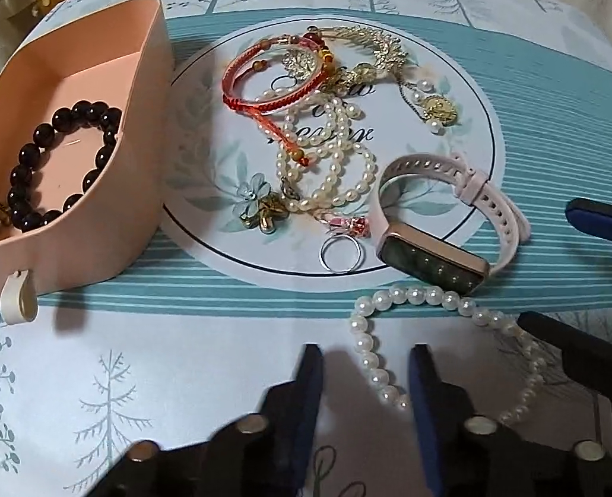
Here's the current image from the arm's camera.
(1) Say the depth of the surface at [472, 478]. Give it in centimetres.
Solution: roughly 6.0 centimetres
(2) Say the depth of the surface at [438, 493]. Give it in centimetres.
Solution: roughly 6.1 centimetres
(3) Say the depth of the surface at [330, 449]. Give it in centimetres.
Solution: roughly 11.9 centimetres
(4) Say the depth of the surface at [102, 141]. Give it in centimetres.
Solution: roughly 18.2 centimetres
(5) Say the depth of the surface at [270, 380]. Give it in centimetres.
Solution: roughly 13.1 centimetres
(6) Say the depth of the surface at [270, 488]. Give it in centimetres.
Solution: roughly 6.5 centimetres
